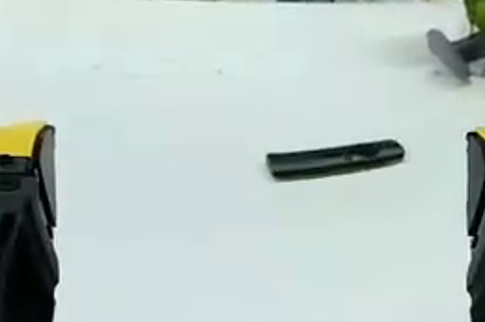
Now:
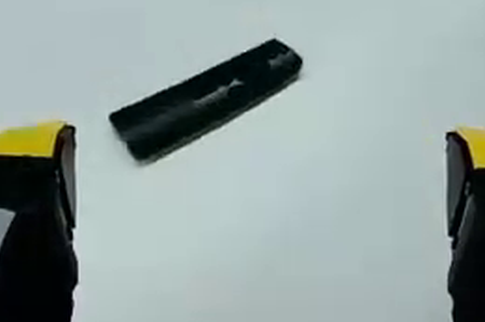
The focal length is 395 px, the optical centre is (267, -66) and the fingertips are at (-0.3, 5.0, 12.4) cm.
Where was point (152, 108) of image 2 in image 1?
[295, 157]
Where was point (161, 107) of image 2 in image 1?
[301, 157]
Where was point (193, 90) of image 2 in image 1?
[325, 153]
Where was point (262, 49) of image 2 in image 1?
[380, 143]
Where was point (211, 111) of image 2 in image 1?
[334, 166]
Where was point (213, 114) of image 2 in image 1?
[335, 168]
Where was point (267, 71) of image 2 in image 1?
[379, 153]
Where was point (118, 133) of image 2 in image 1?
[269, 163]
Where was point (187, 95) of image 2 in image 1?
[320, 155]
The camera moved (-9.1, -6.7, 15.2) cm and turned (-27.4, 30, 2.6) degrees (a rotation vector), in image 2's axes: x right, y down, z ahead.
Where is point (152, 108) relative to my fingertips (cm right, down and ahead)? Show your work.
Same point in image 1: (295, 157)
Lens distortion: too large to triangulate
Depth by eye ~ 22.6 cm
Right of the camera ~ -7.4 cm
Down from the camera ~ 11.1 cm
From the fingertips = (right, down, depth) - fingertips = (-7.4, 11.1, 22.6) - (-0.3, 5.0, 12.4) = (-7.1, 6.1, 10.2) cm
Is that point where the fingertips would close? no
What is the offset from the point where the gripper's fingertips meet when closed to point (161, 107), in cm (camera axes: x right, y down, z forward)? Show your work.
Same point in image 1: (301, 157)
Lens distortion: too large to triangulate
Depth by eye ~ 22.9 cm
Right of the camera ~ -6.8 cm
Down from the camera ~ 11.0 cm
From the fingertips = (right, down, depth) - fingertips = (-6.8, 11.0, 22.9) - (-0.3, 5.0, 12.4) = (-6.5, 6.0, 10.5) cm
Is that point where the fingertips would close? no
